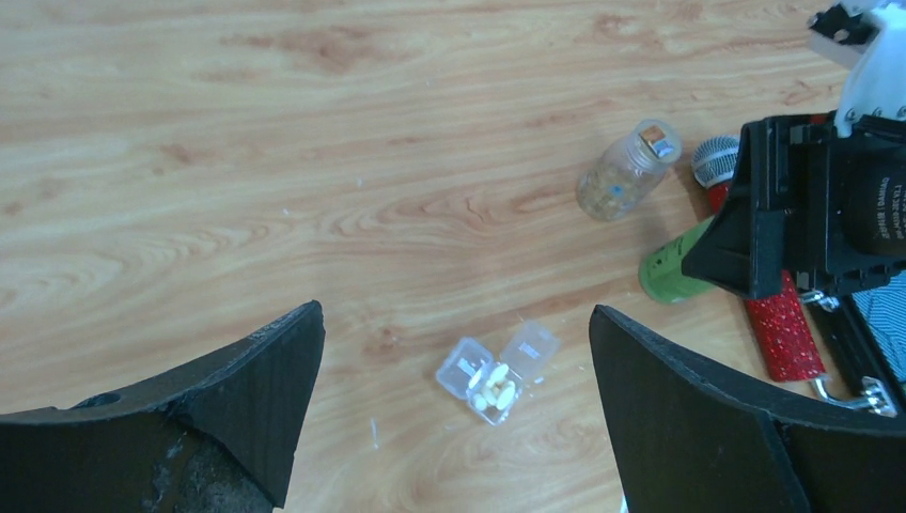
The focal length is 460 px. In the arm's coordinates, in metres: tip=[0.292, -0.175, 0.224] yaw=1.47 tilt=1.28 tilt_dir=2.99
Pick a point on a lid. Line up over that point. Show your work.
Lid: pixel (533, 346)
Spot straight below the gripper: (405, 389)
Error right in the image ≈ 0.088 m
Error up in the image ≈ 0.029 m
Image right, in the arm's axes = (cos(yaw), sin(yaw)) = (cos(1.47), sin(1.47)) = (0.101, 0.995)
Image up, in the arm's axes = (-sin(yaw), cos(yaw)) = (-0.995, 0.101)
Move = error right · image right + error up · image up = 0.088 · (0.101, 0.995) + 0.029 · (-0.995, 0.101) = (-0.020, 0.090) m
Goal = tip + move = (0.292, -0.175) + (-0.020, 0.090) = (0.272, -0.085) m
Distance to move = √((-0.020)² + 0.090²) = 0.092 m
Lined up already (within 0.02 m)? 0.092 ≥ 0.02, so no
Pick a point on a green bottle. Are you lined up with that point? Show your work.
Green bottle: pixel (668, 285)
Spot straight below the gripper: (405, 389)
Error right in the image ≈ 0.211 m
Error up in the image ≈ 0.087 m
Image right, in the arm's axes = (cos(yaw), sin(yaw)) = (cos(1.47), sin(1.47)) = (0.101, 0.995)
Image up, in the arm's axes = (-sin(yaw), cos(yaw)) = (-0.995, 0.101)
Move = error right · image right + error up · image up = 0.211 · (0.101, 0.995) + 0.087 · (-0.995, 0.101) = (-0.065, 0.219) m
Goal = tip + move = (0.292, -0.175) + (-0.065, 0.219) = (0.227, 0.044) m
Distance to move = √((-0.065)² + 0.219²) = 0.228 m
Lined up (within 0.02 m)? 0.228 ≥ 0.02, so no
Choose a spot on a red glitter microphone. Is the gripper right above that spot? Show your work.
Red glitter microphone: pixel (781, 330)
Spot straight below the gripper: (405, 389)
Error right in the image ≈ 0.314 m
Error up in the image ≈ 0.054 m
Image right, in the arm's axes = (cos(yaw), sin(yaw)) = (cos(1.47), sin(1.47)) = (0.101, 0.995)
Image up, in the arm's axes = (-sin(yaw), cos(yaw)) = (-0.995, 0.101)
Move = error right · image right + error up · image up = 0.314 · (0.101, 0.995) + 0.054 · (-0.995, 0.101) = (-0.022, 0.318) m
Goal = tip + move = (0.292, -0.175) + (-0.022, 0.318) = (0.270, 0.143) m
Distance to move = √((-0.022)² + 0.318²) = 0.319 m
Lined up (within 0.02 m)? 0.319 ≥ 0.02, so no
